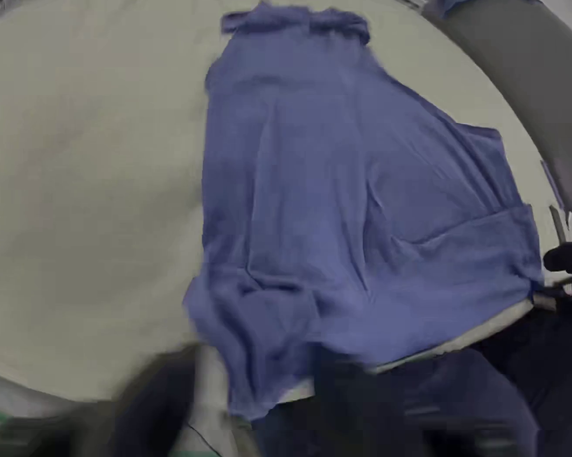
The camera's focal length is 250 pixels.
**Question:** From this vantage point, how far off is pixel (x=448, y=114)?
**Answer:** Roughly 31.7 cm from the viewpoint.

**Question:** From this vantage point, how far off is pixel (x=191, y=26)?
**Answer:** Roughly 24.6 cm from the viewpoint.

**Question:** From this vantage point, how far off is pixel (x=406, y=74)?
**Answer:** Roughly 32.3 cm from the viewpoint.

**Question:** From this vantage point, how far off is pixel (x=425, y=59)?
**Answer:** Roughly 39.8 cm from the viewpoint.

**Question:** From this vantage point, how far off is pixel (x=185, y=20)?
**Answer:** Roughly 24.2 cm from the viewpoint.

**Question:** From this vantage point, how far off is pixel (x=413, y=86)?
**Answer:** Roughly 31.4 cm from the viewpoint.

